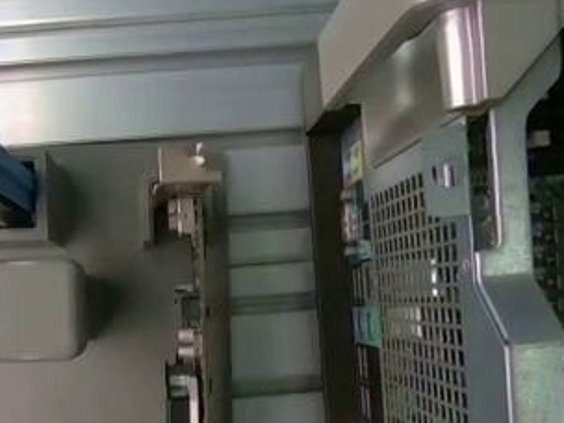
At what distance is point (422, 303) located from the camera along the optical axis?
249 mm

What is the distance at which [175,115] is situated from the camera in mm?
355

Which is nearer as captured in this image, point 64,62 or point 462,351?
point 462,351

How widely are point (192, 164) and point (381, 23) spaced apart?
0.228ft

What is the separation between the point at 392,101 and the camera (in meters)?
0.28

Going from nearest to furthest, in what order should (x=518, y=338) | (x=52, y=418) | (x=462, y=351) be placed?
(x=518, y=338), (x=462, y=351), (x=52, y=418)

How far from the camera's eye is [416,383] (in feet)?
0.85

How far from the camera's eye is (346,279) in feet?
1.11

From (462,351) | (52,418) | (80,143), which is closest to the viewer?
(462,351)

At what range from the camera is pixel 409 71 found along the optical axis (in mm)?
256

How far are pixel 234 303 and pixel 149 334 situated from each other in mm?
44

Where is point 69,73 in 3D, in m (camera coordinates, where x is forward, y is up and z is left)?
(0.352, 0.066, 0.102)

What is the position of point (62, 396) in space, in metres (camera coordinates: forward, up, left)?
(0.328, -0.086, 0.103)

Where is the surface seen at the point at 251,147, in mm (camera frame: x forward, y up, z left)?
(359, 30, 15)

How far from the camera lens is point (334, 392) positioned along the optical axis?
334 millimetres

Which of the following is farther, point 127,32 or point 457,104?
point 127,32

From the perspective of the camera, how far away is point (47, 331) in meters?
0.20

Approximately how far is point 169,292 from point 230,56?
0.12m

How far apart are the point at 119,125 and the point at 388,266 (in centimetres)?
14.9

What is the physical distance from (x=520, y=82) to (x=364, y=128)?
104mm

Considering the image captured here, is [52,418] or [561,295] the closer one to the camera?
[52,418]

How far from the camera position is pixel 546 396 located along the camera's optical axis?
0.19 meters

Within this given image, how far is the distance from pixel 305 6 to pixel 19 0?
13.7 centimetres
